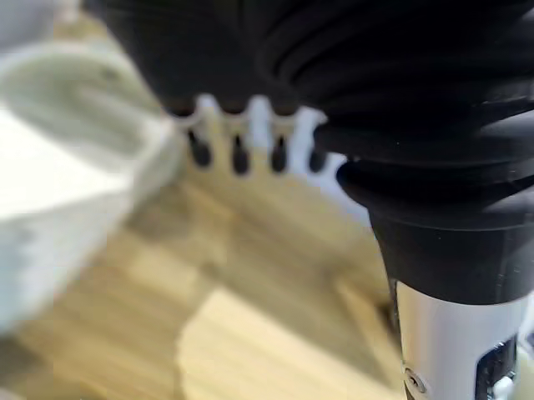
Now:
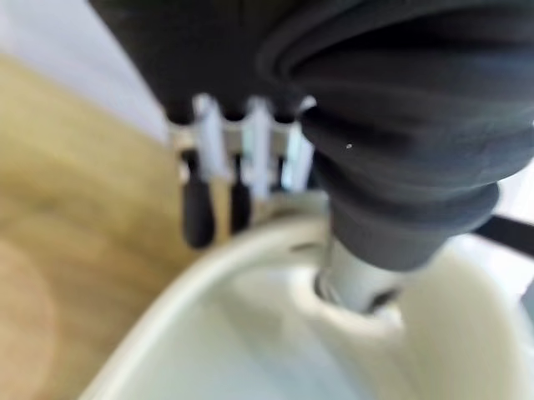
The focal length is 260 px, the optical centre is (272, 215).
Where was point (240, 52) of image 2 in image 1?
on the gripper
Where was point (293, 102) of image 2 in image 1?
on the gripper
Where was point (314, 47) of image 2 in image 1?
on the gripper
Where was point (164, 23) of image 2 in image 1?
on the gripper
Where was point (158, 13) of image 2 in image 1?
on the gripper
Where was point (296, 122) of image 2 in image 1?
on the gripper
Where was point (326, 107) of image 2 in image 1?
on the gripper
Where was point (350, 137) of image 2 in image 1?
on the gripper
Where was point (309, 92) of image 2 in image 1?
on the gripper
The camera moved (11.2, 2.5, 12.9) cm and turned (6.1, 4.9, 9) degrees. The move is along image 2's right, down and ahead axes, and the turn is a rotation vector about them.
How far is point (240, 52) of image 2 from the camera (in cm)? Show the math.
In image 1: it moves with the camera, so can't triangulate
Depth by eye ≈ 7.6 cm
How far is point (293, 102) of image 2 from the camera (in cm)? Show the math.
In image 1: it moves with the camera, so can't triangulate
Depth by eye ≈ 10.1 cm
